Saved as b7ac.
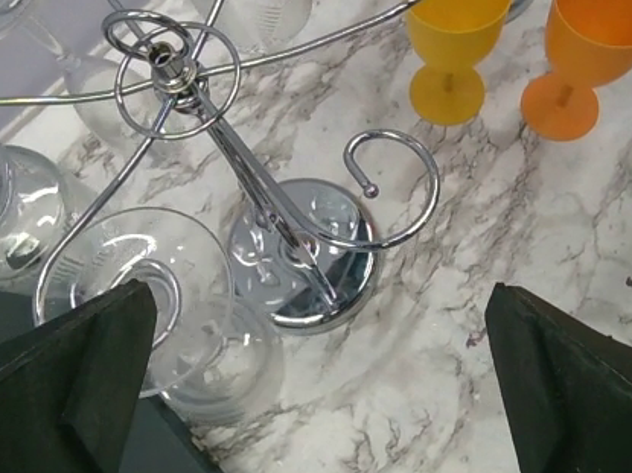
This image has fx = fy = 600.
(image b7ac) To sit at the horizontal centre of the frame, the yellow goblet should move left.
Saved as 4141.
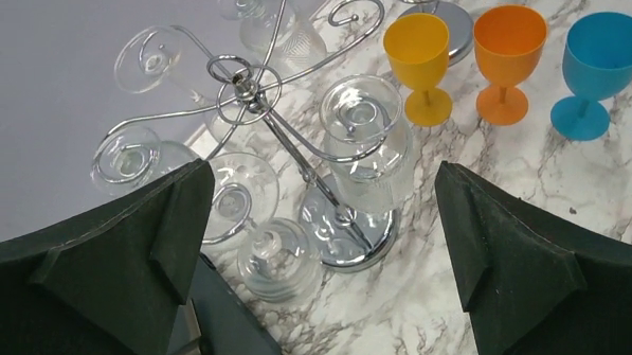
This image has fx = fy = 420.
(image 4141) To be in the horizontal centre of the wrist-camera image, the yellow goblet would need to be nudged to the left.
